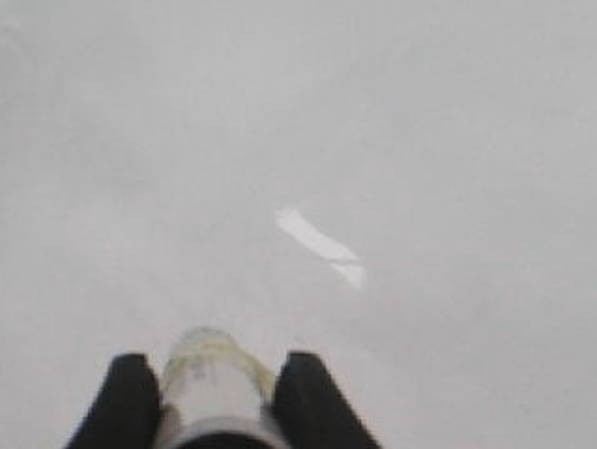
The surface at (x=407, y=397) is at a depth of 10.1 inches.
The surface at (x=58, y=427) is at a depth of 12.7 inches.
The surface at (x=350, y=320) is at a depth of 10.7 inches.
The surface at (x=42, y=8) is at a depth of 15.6 inches.
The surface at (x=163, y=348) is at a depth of 12.1 inches.
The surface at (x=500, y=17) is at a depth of 10.3 inches.
